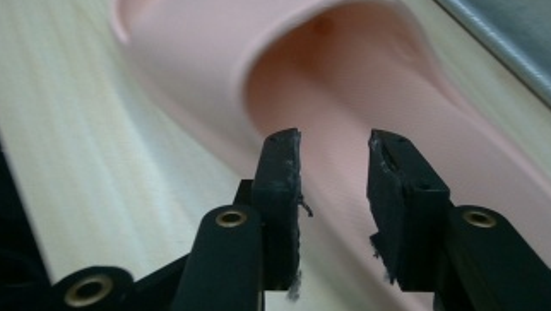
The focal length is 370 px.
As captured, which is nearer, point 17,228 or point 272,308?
point 272,308

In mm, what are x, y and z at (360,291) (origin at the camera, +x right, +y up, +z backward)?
(38, -61, -167)

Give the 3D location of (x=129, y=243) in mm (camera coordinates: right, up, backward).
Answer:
(-71, -43, -189)

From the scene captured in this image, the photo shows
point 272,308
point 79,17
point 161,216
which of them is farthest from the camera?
point 79,17

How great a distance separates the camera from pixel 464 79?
192mm

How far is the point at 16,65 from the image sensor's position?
0.758 feet

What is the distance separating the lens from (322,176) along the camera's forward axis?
7.14 inches

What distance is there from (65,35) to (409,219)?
0.243 meters

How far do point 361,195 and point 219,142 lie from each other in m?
0.076

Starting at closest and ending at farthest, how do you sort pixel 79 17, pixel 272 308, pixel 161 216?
pixel 272 308 → pixel 161 216 → pixel 79 17

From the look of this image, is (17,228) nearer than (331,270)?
No

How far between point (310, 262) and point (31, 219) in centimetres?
14.2

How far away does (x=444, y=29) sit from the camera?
20.4cm

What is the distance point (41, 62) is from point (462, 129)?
243 mm

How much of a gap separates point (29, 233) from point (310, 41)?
0.221m

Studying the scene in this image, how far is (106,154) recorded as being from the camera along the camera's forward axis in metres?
0.204

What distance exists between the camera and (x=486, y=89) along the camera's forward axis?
0.189 m

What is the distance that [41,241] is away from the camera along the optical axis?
0.194 meters

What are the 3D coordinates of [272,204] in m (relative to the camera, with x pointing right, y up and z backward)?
(0.000, -0.010, -0.077)

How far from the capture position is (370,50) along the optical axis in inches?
7.63

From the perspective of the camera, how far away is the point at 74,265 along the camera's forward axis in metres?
0.189

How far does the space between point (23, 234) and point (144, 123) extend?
0.133 m

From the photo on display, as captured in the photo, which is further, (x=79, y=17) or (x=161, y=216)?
(x=79, y=17)
